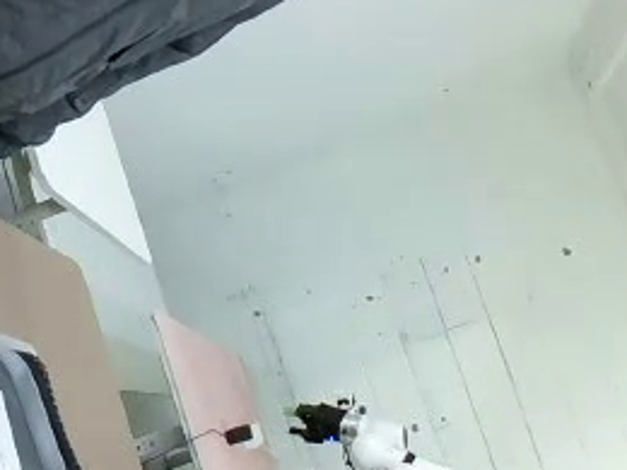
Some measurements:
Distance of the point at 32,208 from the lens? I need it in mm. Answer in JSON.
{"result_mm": 1445}
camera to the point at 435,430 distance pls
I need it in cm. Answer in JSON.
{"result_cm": 382.8}
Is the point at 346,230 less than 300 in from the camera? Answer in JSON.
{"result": true}
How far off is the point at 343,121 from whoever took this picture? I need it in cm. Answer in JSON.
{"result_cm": 413.7}
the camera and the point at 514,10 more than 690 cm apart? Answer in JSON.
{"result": false}
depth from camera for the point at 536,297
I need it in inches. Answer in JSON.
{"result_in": 152.9}
